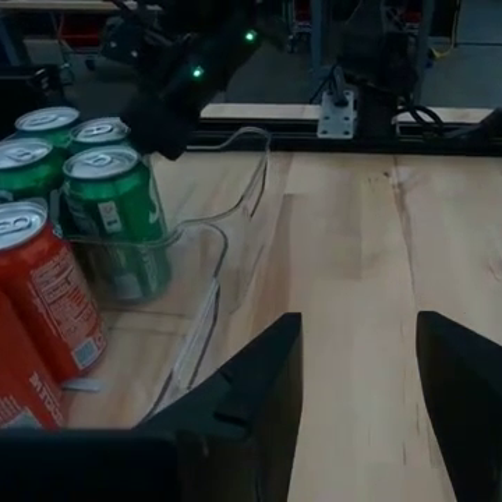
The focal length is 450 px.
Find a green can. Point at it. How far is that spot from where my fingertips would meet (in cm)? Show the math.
Where the fingertips would meet: at (354, 334), depth ≈ 11.0 cm
Green can: at (109, 188), depth ≈ 32.9 cm
Forward = object depth - fingertip depth = 32.9 - 11.0 = 21.9 cm
Right of the fingertips ≈ -15.9 cm
Down from the fingertips ≈ -6.8 cm
Distance = sqrt(forward^2 + right^2 + down^2) = sqrt(21.9^2 + (-15.9)^2 + (-6.8)^2) = 27.9 cm
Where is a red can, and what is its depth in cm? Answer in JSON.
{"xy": [7, 244], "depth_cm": 26.6}
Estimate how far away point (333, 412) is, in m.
0.313
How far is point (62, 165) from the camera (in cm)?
36.3
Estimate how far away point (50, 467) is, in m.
0.036
